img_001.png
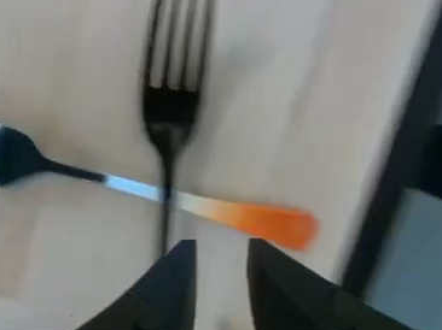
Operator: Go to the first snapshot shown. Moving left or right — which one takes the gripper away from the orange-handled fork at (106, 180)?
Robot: right
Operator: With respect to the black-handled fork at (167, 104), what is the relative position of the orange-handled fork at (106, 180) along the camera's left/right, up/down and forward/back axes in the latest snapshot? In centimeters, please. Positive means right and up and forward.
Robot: [-2.3, -2.9, -0.1]
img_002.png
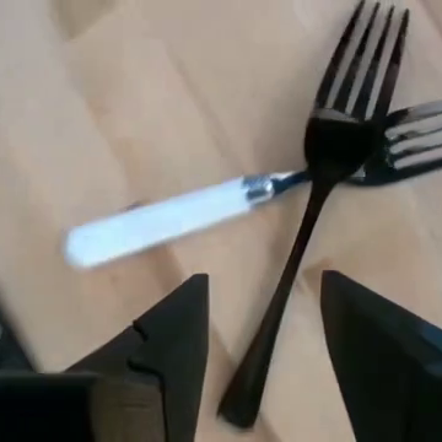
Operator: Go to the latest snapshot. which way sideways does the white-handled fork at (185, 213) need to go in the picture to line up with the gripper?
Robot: right
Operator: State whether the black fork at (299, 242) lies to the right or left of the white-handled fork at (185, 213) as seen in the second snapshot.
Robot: right
